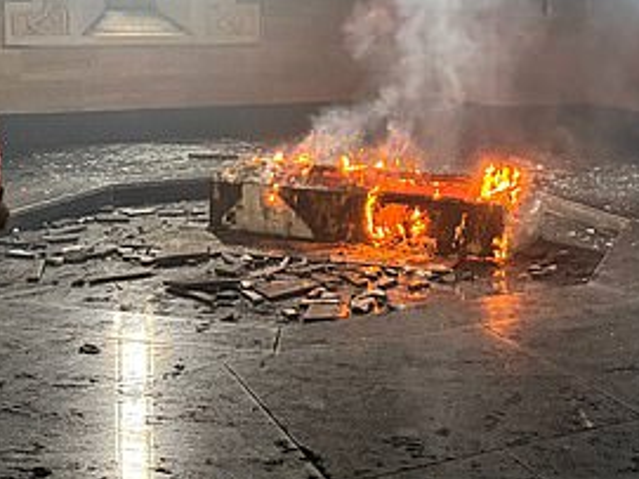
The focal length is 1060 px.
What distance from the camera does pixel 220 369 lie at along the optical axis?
4.63 meters

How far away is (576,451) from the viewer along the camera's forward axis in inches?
147

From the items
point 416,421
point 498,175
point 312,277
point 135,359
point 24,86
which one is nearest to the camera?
point 416,421

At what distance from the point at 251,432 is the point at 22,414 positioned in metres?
0.89

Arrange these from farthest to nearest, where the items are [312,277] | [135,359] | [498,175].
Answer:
[498,175], [312,277], [135,359]

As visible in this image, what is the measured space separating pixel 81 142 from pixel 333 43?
353 centimetres

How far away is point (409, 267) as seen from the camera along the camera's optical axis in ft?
22.6

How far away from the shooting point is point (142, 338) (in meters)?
5.04

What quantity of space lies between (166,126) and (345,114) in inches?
90.5

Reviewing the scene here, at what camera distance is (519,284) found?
6.57 metres

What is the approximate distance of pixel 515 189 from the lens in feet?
24.5

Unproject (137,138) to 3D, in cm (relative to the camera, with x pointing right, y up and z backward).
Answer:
(-218, 124, -1305)

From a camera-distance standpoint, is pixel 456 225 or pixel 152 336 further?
pixel 456 225

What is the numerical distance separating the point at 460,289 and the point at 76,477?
3236mm

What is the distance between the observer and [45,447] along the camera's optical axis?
3.88m

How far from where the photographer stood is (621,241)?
7032 mm

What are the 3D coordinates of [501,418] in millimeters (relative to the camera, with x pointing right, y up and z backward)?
(691, -677, -4039)

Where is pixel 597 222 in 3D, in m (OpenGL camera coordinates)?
(2.17, 0.12, -8.11)

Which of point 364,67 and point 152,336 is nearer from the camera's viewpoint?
point 152,336

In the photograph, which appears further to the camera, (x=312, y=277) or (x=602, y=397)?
(x=312, y=277)

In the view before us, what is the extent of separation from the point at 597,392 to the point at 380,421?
93 centimetres

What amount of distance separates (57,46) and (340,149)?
12.3 ft

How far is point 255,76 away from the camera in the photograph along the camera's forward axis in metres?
13.8
